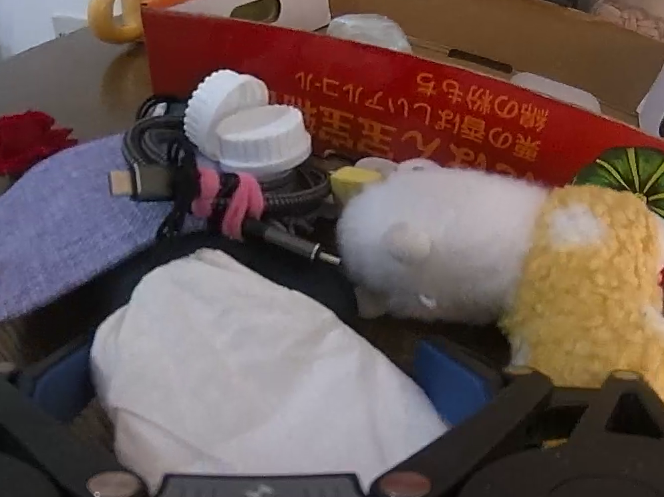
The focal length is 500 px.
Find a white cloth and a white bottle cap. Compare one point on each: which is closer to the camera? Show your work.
White cloth: pixel (220, 369), depth: about 10.8 cm
White bottle cap: pixel (264, 143), depth: about 19.9 cm
Compare the depths: 10.8 < 19.9
Answer: white cloth
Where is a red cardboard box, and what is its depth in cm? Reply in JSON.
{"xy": [446, 103], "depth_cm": 20.1}
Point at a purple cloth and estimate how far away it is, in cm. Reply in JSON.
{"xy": [57, 230], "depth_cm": 18.1}
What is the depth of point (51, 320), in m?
0.183
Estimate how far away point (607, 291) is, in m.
0.112
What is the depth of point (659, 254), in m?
0.121
